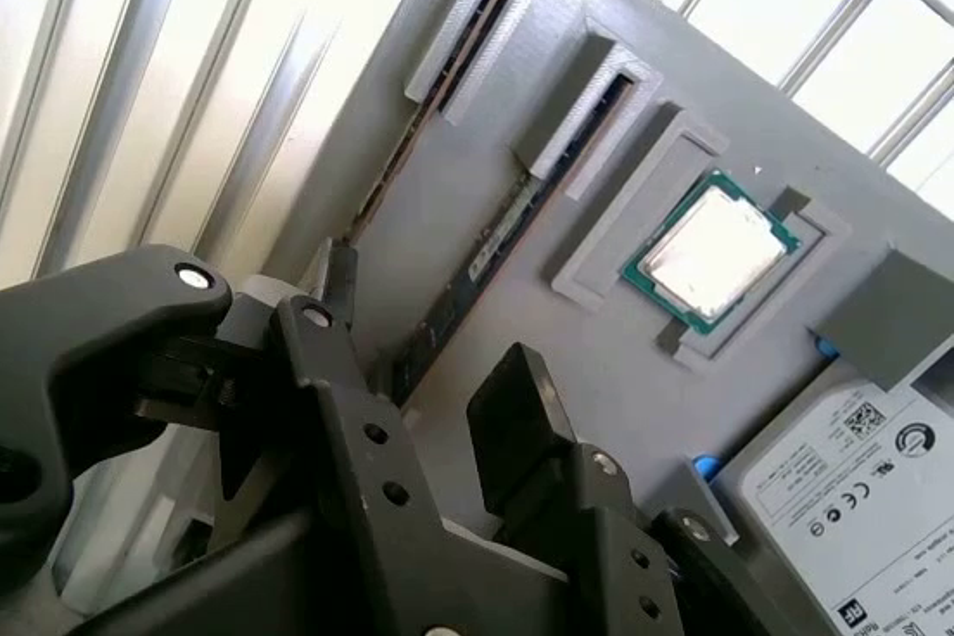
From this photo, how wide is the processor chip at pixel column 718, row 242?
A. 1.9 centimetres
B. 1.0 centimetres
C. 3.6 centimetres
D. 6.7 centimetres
C
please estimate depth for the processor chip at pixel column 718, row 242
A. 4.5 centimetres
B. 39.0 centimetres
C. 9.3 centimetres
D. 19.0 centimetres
D
